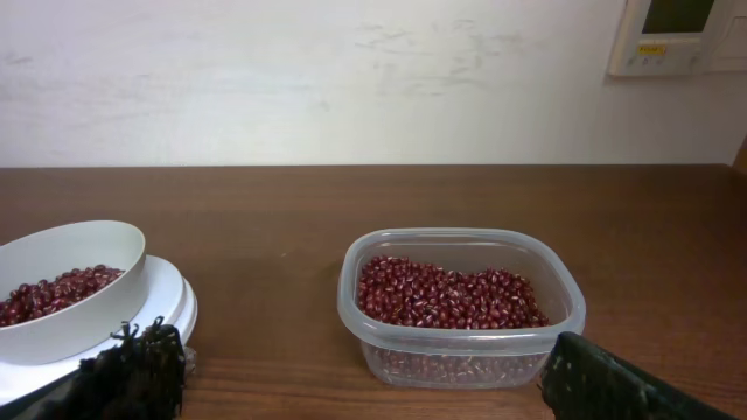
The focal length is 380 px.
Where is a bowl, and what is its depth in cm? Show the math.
Position in the image: (426, 357)
Edge pixels: (339, 308), (585, 308)
Span in pixels = 585 - 339 = 246 px
Physical span ≈ 15.6 cm
Distance from the camera = focal length · physical span / span in pixels = 380 · 15.6 / 246 = 24.1 cm
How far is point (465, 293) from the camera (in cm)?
29.6
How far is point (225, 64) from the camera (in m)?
0.562
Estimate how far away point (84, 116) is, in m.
0.608
